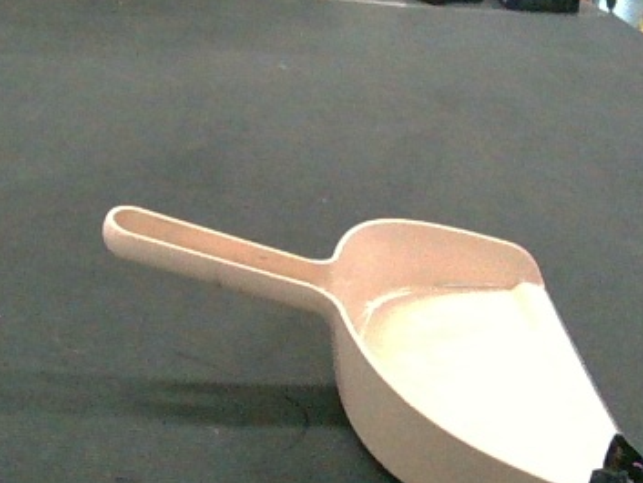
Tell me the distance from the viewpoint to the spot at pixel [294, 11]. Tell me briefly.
That's 51.7 inches.
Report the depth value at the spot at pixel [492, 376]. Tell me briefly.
17.1 inches or so.
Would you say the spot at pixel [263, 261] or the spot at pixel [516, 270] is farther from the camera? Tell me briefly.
The spot at pixel [516, 270] is the more distant one.
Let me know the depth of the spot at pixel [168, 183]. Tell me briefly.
I'd estimate 25.3 inches.
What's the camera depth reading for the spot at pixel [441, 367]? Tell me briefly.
17.1 inches or so.
